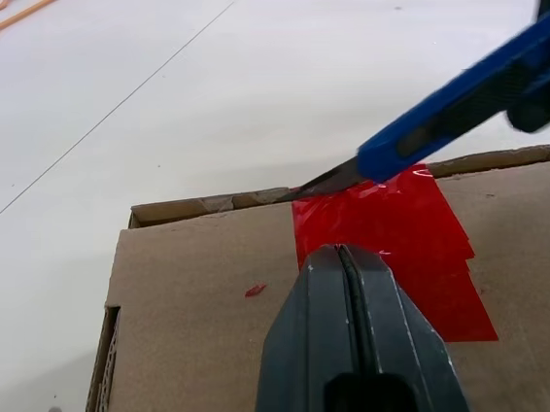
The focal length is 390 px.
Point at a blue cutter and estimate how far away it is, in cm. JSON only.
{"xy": [523, 65], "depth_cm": 9.0}
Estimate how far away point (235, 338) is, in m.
0.095
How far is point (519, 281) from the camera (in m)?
0.103
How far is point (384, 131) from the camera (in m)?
0.108
